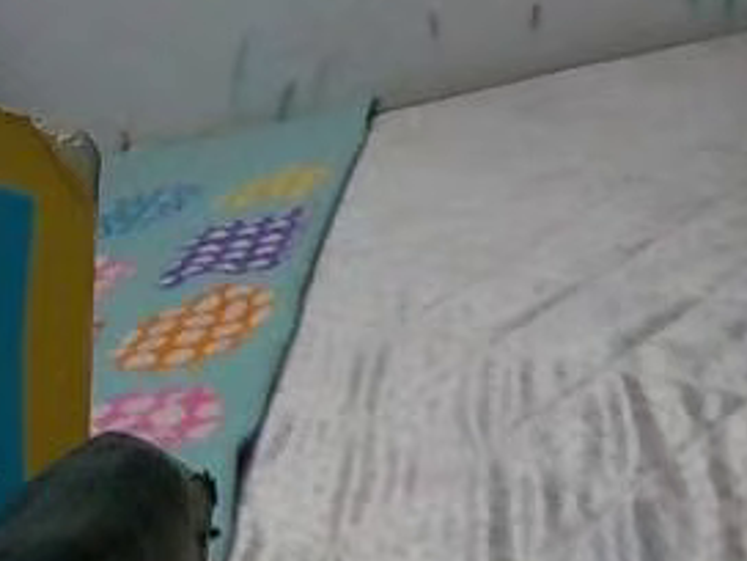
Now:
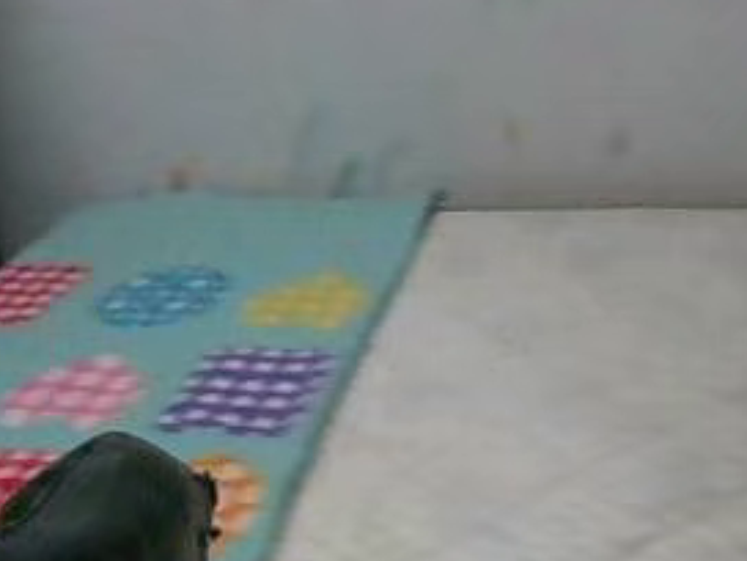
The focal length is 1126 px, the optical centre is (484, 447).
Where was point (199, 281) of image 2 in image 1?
[166, 196]
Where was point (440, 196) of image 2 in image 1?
[376, 101]
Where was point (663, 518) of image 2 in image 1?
[656, 229]
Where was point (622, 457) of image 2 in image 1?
[604, 206]
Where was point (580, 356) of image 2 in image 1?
[544, 160]
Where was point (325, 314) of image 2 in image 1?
[292, 188]
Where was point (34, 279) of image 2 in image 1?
hidden
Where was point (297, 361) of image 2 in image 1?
[277, 221]
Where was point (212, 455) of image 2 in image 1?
[215, 290]
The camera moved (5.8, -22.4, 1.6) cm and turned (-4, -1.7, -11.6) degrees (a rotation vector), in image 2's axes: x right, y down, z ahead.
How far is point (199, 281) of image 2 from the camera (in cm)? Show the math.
In image 1: (166, 196)
Lens distortion: small
With the camera's turn undone = (166, 196) rotated by (4, 1.7, 11.6) degrees = (261, 58)
Shift in y = 58 − 281 = -223 px
Pixels from centre = 58 − 447 = -389 px
Depth = (focal length × move down − pixels from centre × move ahead) ÷ shift = (1126 × (-22.4) − (-389) × 1.6) ÷ (-223) = (-25222.4 − (-622.4)) ÷ (-223) = -24600 ÷ (-223) = 110.3 cm
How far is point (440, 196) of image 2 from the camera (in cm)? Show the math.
In image 1: (376, 101)
Lens distortion: small
With the camera's turn undone = (376, 101) rotated by (4, 1.7, 11.6) degrees = (489, 2)
Shift in y = 2 − 196 = -194 px
Pixels from centre = 2 − 447 = -445 px
Depth = (focal length × move down − pixels from centre × move ahead) ÷ shift = (1126 × (-22.4) − (-445) × 1.6) ÷ (-194) = (-25222.4 − (-712)) ÷ (-194) = -24510.4 ÷ (-194) = 126.3 cm
